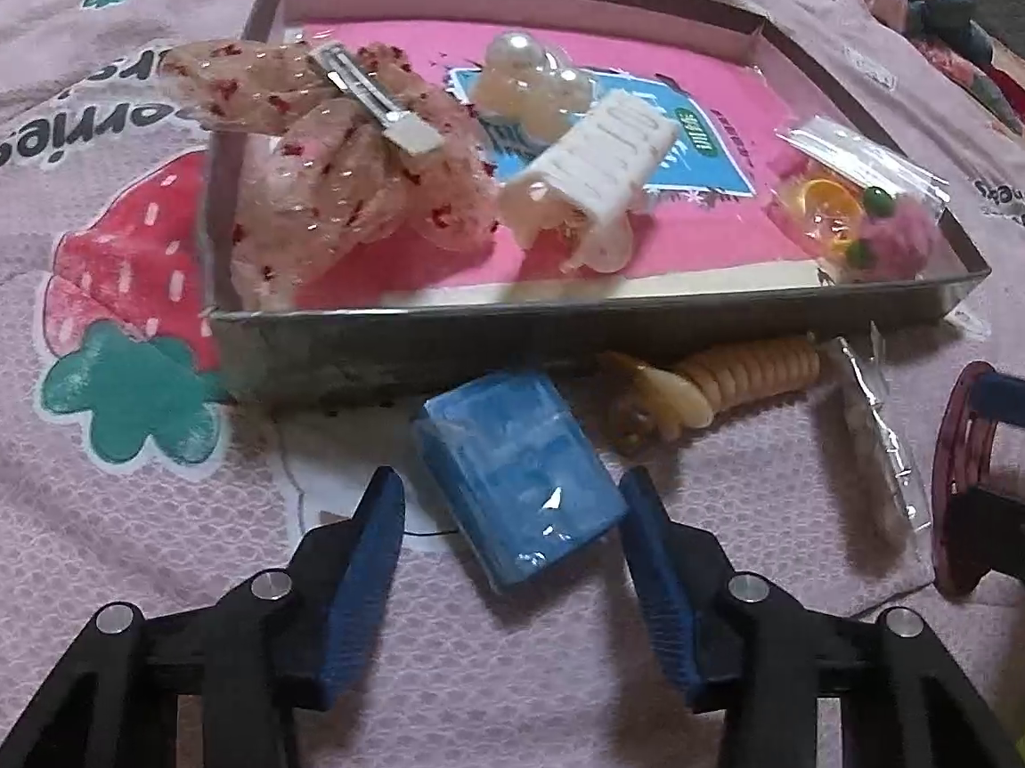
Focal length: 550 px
Question: If the tray at x=687, y=310 were slid sideways to the nearer side edge of the photo, which edge would it reach, left or right?
Answer: right

Question: Reading the photo right to left like a line of Arabic text, do you come to the tray at x=687, y=310 before or after the photo's centre?
Answer: before

